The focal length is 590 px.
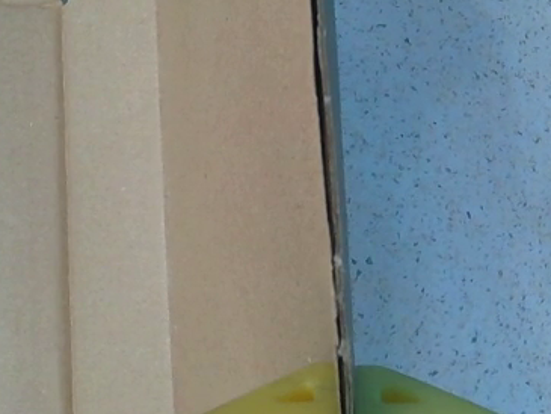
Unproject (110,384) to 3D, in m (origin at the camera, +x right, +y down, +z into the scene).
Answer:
(-0.069, 0.075, 0.265)

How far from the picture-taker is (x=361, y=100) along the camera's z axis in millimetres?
335

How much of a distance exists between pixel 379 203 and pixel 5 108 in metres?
0.190

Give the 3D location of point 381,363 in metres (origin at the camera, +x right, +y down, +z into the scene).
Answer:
(0.057, 0.084, 0.318)

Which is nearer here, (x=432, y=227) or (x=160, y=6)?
(x=160, y=6)

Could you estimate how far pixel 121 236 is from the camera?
0.885 feet

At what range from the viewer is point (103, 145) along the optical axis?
0.271 metres

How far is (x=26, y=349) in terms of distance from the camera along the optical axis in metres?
0.261

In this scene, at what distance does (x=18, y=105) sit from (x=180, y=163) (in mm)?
83

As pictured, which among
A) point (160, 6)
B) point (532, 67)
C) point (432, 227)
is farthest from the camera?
point (532, 67)

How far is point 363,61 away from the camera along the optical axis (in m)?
0.338

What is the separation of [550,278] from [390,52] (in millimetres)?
169

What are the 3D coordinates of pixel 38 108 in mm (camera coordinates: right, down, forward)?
(-103, -44, 268)

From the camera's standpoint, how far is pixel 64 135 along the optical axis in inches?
10.61

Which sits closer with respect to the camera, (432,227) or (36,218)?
(36,218)

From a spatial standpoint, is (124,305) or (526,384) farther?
(526,384)

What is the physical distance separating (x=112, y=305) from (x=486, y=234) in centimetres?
21.1

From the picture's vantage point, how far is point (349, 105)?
332 mm

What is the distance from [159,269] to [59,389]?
0.206 feet

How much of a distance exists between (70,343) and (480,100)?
0.262 m

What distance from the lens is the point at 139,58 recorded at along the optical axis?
0.271 m

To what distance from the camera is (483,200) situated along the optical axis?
13.58 inches

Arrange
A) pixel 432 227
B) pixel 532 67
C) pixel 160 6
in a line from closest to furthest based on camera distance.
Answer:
1. pixel 160 6
2. pixel 432 227
3. pixel 532 67
